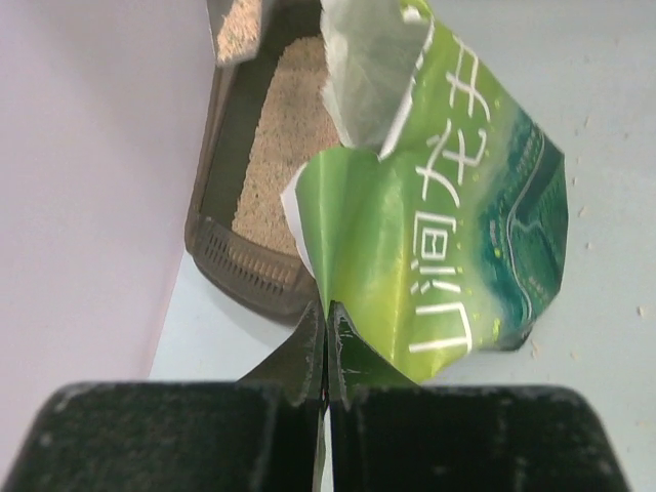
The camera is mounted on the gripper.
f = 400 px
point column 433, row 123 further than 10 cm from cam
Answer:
Yes.
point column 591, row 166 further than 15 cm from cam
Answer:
Yes.
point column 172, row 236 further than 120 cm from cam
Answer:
No.
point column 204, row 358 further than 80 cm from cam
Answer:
No.
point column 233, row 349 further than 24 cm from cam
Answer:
Yes.
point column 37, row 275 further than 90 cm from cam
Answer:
No.
